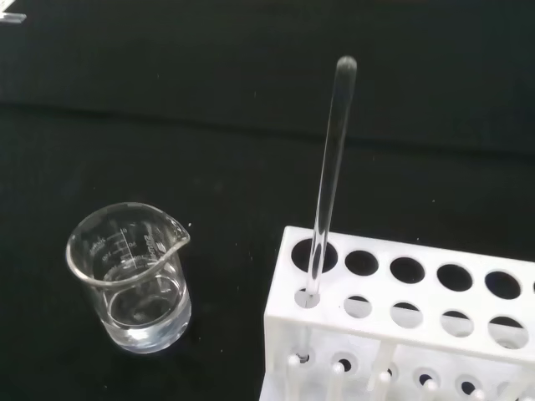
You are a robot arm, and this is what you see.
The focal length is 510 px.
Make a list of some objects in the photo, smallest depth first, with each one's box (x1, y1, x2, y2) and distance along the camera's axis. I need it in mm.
glass stirring rod: [298, 56, 357, 361], 197 mm
white test tube rack: [260, 227, 535, 401], 299 mm
clear glass beaker: [66, 202, 191, 353], 386 mm

